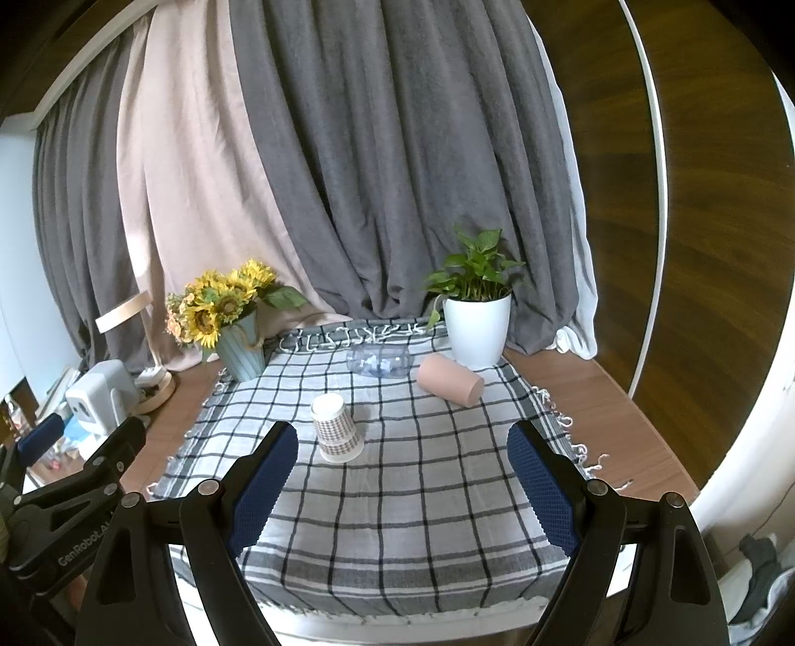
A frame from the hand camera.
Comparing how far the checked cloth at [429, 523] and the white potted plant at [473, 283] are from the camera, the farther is the white potted plant.
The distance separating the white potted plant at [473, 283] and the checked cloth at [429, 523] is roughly 44.5 centimetres.
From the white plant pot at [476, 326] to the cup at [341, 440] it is 32.7 centimetres.
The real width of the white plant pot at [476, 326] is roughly 12.3 centimetres.
